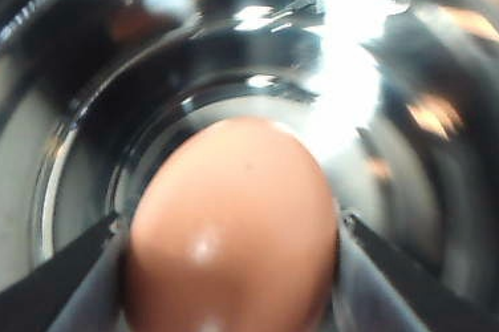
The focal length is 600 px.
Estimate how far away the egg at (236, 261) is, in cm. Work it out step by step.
Physical size ≈ 3.9 cm
Opposite edges: (127, 253), (332, 269)
Apparent size = √((332 - 127)² + (269 - 253)²) = 206 px
Depth = focal length · physical size / apparent size = 600 · 3.9 / 206 = 11.4 cm
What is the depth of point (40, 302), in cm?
8.8
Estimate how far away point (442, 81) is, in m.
0.23
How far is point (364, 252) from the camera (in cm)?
10.9
